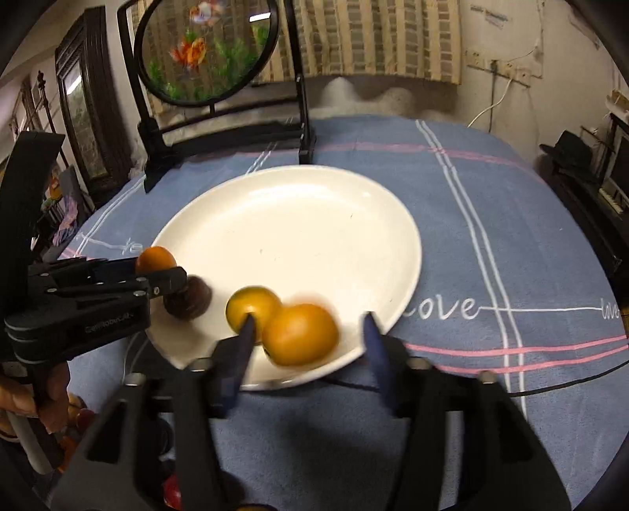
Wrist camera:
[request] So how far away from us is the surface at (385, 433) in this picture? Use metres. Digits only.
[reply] 0.112
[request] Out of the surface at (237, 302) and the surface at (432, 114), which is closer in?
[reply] surface at (237, 302)
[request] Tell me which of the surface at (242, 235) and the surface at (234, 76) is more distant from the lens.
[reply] surface at (234, 76)
